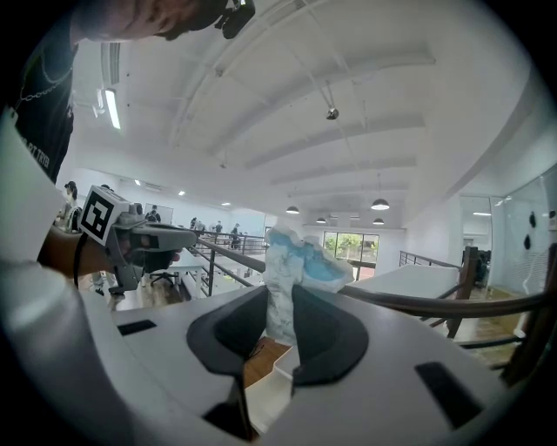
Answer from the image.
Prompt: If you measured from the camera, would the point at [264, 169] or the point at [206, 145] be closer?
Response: the point at [206, 145]

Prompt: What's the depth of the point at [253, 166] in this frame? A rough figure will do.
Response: 4.9 m

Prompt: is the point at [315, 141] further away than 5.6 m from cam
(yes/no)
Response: no

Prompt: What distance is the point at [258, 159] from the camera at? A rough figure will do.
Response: 4.7 m

